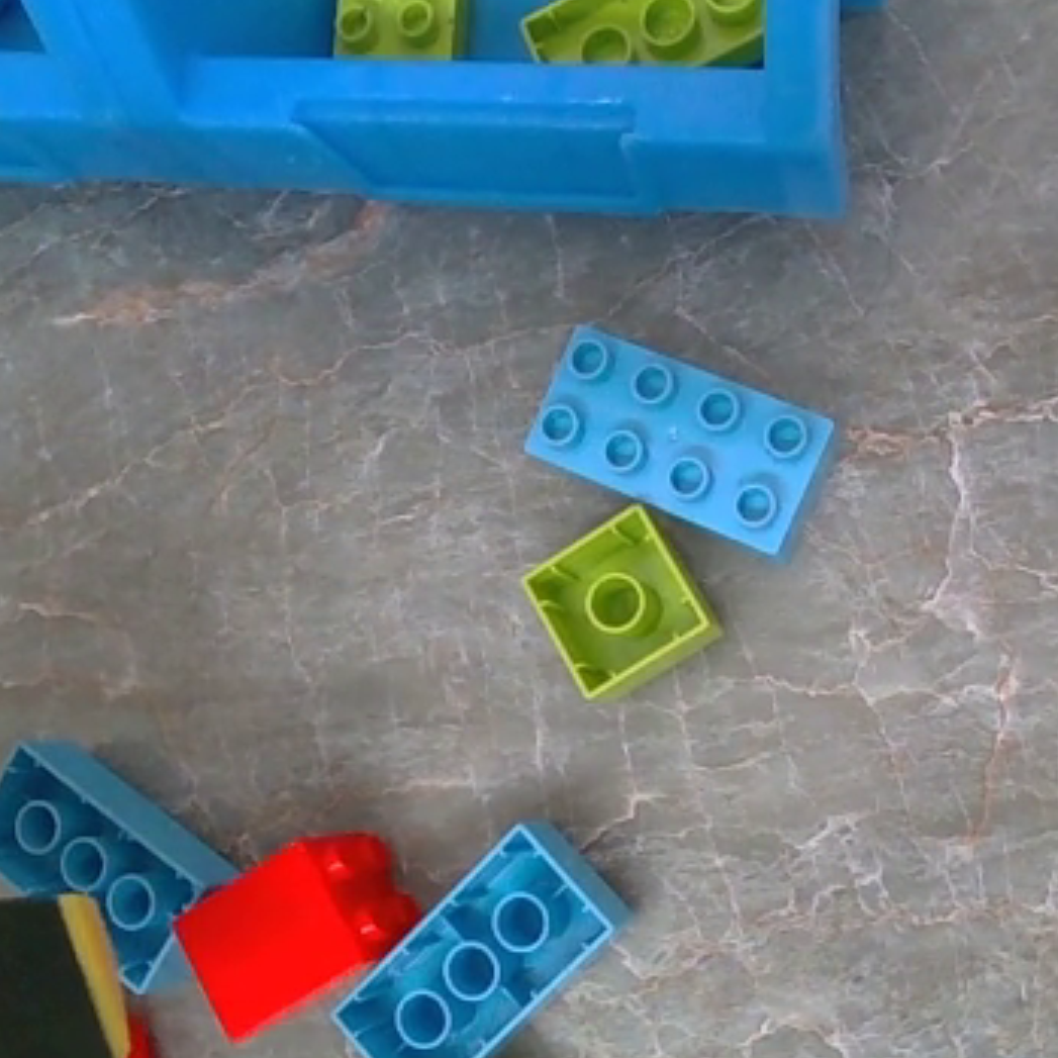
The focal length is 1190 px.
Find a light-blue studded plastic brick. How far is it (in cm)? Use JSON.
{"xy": [529, 920], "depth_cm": 26.6}
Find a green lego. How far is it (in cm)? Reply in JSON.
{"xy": [622, 610], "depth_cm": 26.6}
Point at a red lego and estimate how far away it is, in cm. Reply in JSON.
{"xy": [304, 920], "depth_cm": 26.3}
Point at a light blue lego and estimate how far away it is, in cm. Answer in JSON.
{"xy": [62, 829], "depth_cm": 28.9}
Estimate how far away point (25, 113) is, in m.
0.261
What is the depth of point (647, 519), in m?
0.257
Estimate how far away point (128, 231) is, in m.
0.319
